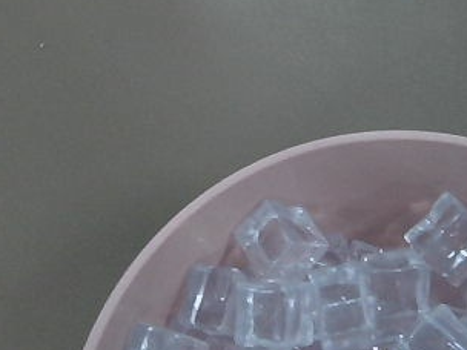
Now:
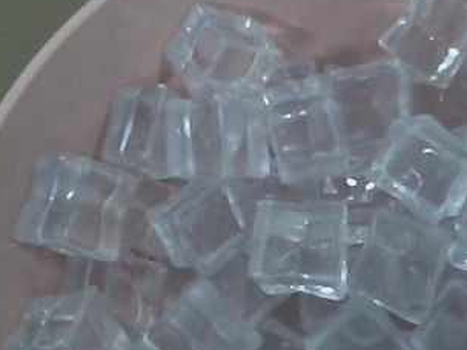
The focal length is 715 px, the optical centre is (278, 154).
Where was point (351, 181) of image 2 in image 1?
[375, 349]
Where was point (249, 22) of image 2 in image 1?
[301, 211]
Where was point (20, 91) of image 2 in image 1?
[130, 278]
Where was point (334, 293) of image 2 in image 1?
out of view
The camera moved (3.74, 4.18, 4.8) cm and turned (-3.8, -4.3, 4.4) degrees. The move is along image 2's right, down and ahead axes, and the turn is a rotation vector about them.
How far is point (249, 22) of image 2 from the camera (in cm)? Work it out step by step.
Same point in image 1: (301, 211)
Lens distortion: small
With the camera's turn undone = (301, 211) rotated by (3.8, 4.3, -4.4) degrees = (357, 160)
Shift in y = 160 - 22 = 138 px
Pixels from centre = 160 - 154 = 6 px
Depth = (focal length * move down - pixels from centre * move ahead) / shift = (715 * 4.18 - 6 * 4.8) / 138 = (2988.7 - 28.8) / 138 = 2959.9 / 138 = 21.4 cm
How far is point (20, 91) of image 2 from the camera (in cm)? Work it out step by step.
Same point in image 1: (130, 278)
Lens distortion: small
With the camera's turn undone = (130, 278) rotated by (3.8, 4.3, -4.4) degrees = (194, 237)
Shift in x = 194 - 20 = 174 px
Pixels from centre = 194 - 278 = -84 px
Depth = (focal length * move right - pixels from centre * move ahead) / shift = (715 * 3.74 - (-84) * 4.8) / 174 = (2674.1 - (-403.2)) / 174 = 3077.3 / 174 = 17.7 cm
